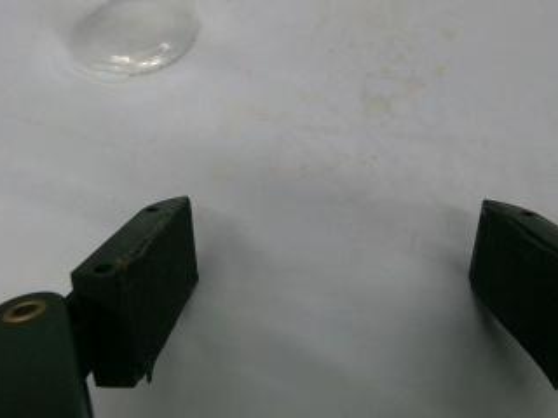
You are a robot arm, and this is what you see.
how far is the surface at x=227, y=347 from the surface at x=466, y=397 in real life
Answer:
The distance of the surface at x=466, y=397 from the surface at x=227, y=347 is about 0.060 metres.
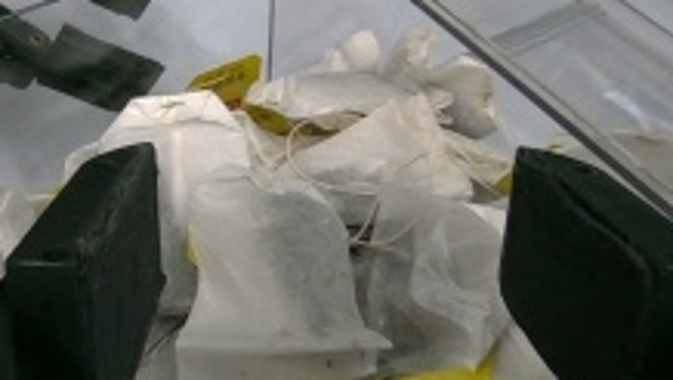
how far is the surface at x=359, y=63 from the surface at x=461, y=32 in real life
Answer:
The distance of the surface at x=461, y=32 from the surface at x=359, y=63 is about 0.079 metres.
